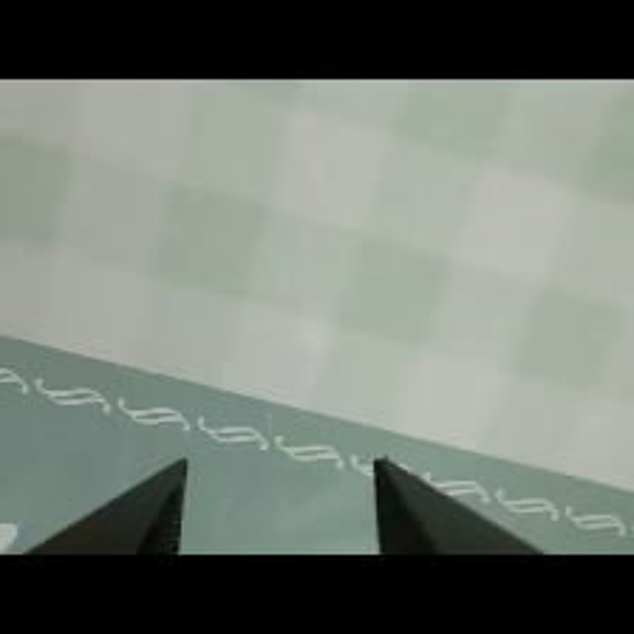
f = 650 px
Need the closer of point (615, 380) and point (377, 468) to the camera.
point (377, 468)
How far is point (318, 533) from point (590, 292) in centimeters? Digits only.
16.1
Estimate how far from the lens point (318, 533) is. In centimeters, please. Digits only.
30.5
How far from point (516, 199) is point (258, 411) in centimeters? Digits only.
14.0
